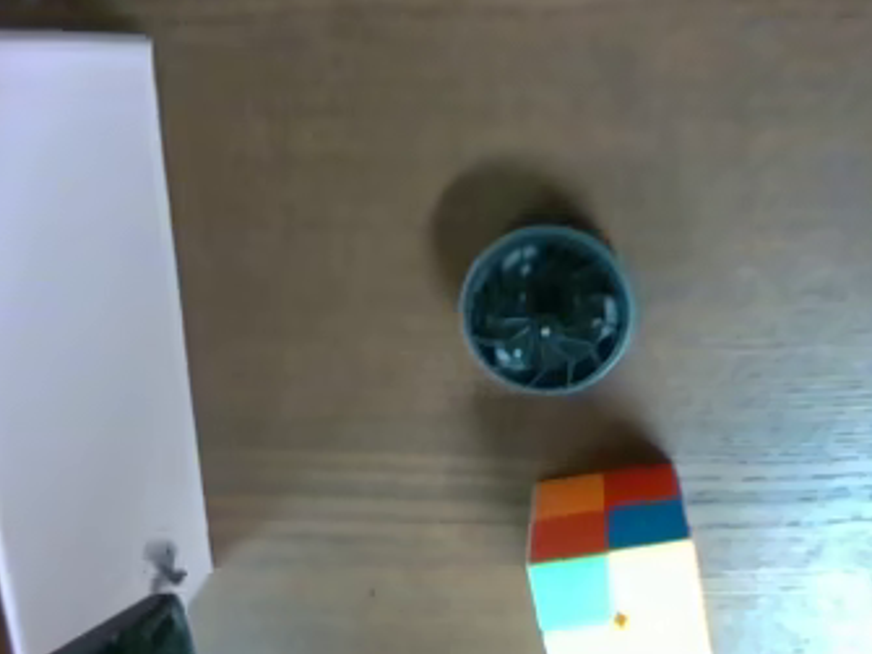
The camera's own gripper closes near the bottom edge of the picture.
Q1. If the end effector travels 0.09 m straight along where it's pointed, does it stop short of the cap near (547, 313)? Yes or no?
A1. Yes.

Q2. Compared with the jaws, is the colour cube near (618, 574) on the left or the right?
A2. Right, that's it.

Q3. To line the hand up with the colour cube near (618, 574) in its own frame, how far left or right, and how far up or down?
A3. You'd move 0.7 in right and 3.9 in down.

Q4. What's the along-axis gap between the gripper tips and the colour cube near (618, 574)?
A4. Approximately 5.0 in.

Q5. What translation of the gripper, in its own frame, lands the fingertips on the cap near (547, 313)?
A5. Move the gripper 0.1 in left, 1.1 in down and 6.3 in forward.

